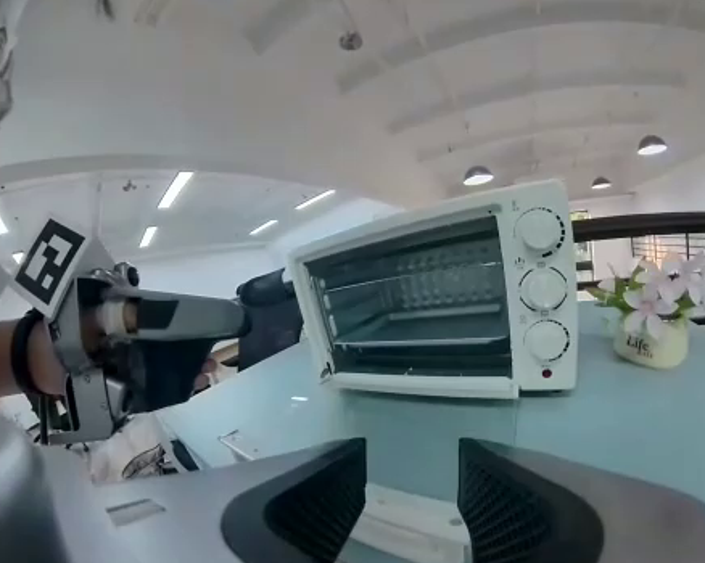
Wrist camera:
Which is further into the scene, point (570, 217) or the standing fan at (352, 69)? This photo doesn't show any standing fan.
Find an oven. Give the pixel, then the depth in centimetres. (438, 293), 54.1cm
